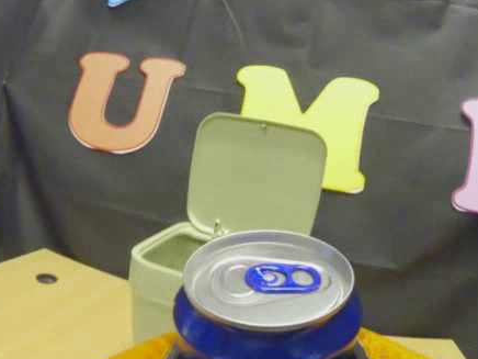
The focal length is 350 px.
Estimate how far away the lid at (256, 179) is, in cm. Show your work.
Physical span ~ 19.5 cm
Edge pixels: (191, 170), (320, 188)
Apparent span = sqrt((320 - 191)**2 + (188 - 170)**2) = 130 px
Distance = focal length * physical span / apparent span = 350 * 19.5 / 130 = 52.5 cm
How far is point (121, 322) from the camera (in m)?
0.634
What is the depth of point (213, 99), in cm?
86.7
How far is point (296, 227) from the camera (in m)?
0.515
